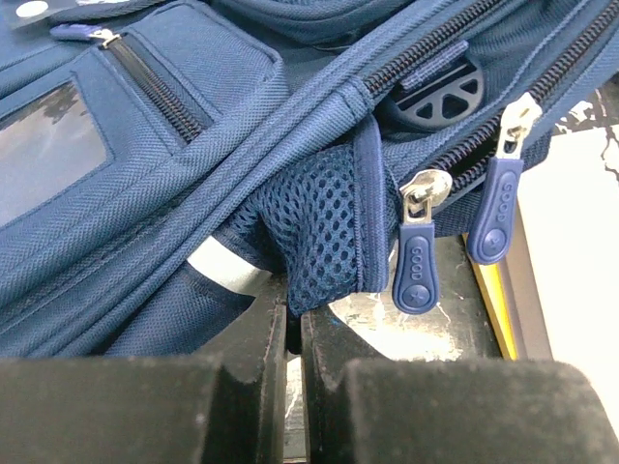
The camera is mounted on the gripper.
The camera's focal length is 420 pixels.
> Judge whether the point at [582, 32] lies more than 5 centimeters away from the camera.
Yes.
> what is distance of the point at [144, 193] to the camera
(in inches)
4.7 inches.
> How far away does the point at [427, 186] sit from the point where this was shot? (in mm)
113 millimeters.
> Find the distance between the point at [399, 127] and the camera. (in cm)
12.5 centimeters.
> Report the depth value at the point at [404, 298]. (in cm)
12.0 centimeters.
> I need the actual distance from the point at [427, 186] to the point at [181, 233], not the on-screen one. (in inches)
2.8 inches.
